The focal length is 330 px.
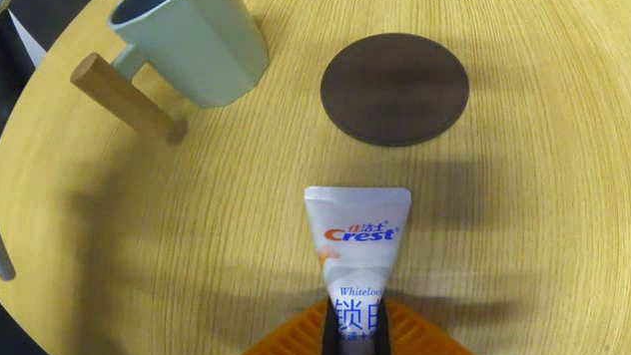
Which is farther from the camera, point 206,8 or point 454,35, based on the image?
point 454,35

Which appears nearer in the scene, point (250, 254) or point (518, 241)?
point (518, 241)

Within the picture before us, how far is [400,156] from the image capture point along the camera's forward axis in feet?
0.58

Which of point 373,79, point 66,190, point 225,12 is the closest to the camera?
point 225,12

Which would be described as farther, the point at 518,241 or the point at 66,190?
the point at 66,190

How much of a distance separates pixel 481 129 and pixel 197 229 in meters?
0.19

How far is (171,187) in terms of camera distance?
21.6 centimetres

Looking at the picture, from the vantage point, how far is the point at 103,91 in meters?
0.14

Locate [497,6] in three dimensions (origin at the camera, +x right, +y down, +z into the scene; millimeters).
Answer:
(143, -162, 203)

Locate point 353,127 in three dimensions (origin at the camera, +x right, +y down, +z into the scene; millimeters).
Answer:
(22, -33, 184)

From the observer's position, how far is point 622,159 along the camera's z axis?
13.9 centimetres

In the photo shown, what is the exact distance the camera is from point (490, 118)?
0.567ft

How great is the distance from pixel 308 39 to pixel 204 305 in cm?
22.2

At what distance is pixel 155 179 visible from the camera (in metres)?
0.22

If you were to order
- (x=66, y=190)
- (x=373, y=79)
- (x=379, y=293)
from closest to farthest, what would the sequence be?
(x=379, y=293)
(x=373, y=79)
(x=66, y=190)

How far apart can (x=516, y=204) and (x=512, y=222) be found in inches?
0.46

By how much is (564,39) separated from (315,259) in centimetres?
25.7

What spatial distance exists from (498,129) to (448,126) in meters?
0.03

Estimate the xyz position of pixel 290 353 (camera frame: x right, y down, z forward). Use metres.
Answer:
(-0.010, 0.070, 0.101)

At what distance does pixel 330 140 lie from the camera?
193 mm

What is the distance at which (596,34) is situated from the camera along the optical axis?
172 mm

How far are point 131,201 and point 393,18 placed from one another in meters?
0.26

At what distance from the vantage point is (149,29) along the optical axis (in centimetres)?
14.1
